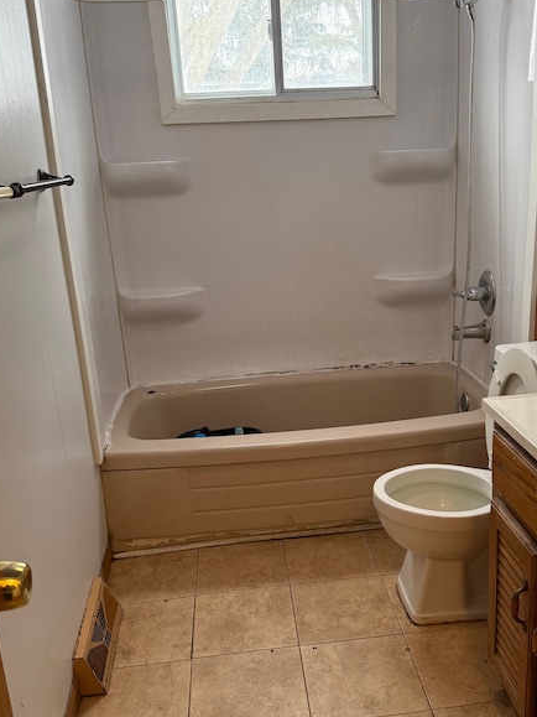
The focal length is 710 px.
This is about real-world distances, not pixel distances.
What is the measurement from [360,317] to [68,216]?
150 centimetres

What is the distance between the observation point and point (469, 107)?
2.99 meters

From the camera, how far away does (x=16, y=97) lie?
73.4 inches

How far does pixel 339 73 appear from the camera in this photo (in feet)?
10.2

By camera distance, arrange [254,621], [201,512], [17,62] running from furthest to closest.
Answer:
[201,512] → [254,621] → [17,62]

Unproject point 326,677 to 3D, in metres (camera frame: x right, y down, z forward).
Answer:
(0.16, 0.90, 1.98)

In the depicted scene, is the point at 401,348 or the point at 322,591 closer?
the point at 322,591

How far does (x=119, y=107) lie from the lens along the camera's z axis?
9.97 feet

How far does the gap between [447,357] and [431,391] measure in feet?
0.70

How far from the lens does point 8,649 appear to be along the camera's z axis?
1.45 meters

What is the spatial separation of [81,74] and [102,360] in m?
1.13

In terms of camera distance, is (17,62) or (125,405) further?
(125,405)

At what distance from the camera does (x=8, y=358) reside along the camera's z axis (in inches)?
63.6

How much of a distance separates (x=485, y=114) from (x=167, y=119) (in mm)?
1308

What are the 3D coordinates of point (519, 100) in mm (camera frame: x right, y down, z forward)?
(875, -898, 2443)

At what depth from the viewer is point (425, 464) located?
95.3 inches

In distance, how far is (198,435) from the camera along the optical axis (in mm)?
3066

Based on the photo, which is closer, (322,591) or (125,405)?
(322,591)

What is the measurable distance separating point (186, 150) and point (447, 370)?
5.05 feet

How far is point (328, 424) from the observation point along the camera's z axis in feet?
11.0

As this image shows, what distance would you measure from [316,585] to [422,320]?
1.49m

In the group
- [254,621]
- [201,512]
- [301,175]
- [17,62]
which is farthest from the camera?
[301,175]

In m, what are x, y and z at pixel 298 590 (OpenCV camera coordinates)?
(0.10, 0.79, 2.40)
